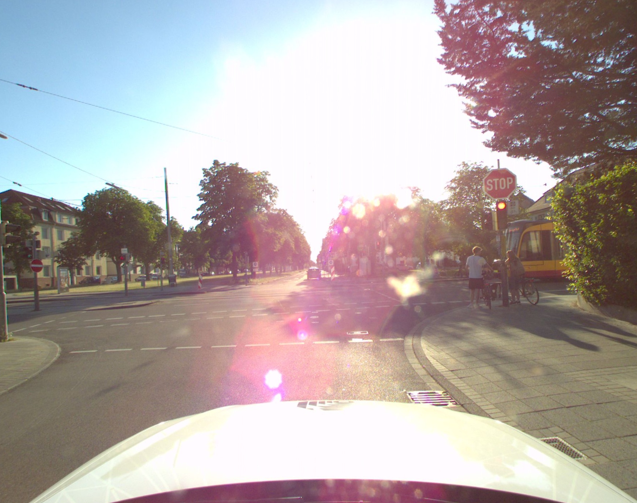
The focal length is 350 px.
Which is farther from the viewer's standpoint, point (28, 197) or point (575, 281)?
point (28, 197)

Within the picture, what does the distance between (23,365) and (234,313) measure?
6.61m

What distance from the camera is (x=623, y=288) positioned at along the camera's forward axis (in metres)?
6.81

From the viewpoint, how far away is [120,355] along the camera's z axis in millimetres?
6484

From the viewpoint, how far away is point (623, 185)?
627 cm

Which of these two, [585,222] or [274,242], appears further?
[274,242]

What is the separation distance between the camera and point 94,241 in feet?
183

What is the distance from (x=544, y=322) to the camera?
7.23 m

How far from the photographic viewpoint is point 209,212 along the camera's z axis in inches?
1486

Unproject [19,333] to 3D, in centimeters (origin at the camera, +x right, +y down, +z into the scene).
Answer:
(-863, 236, 1002)

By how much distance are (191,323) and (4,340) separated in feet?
13.9

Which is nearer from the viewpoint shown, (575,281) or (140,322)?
(575,281)

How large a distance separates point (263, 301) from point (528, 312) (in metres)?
9.98

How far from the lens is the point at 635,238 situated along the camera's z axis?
6.21 m

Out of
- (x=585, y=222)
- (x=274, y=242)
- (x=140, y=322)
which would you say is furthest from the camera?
(x=274, y=242)

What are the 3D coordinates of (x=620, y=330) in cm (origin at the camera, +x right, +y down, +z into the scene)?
(531, 138, 604)

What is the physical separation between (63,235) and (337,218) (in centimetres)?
5277

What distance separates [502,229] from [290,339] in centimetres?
1663

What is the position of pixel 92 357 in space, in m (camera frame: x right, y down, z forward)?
(-4.19, 1.94, 6.39)

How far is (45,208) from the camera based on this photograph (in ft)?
208

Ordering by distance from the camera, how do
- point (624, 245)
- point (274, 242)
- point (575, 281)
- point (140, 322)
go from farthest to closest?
1. point (274, 242)
2. point (140, 322)
3. point (575, 281)
4. point (624, 245)

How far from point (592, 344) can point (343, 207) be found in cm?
4180

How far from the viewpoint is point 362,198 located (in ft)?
126
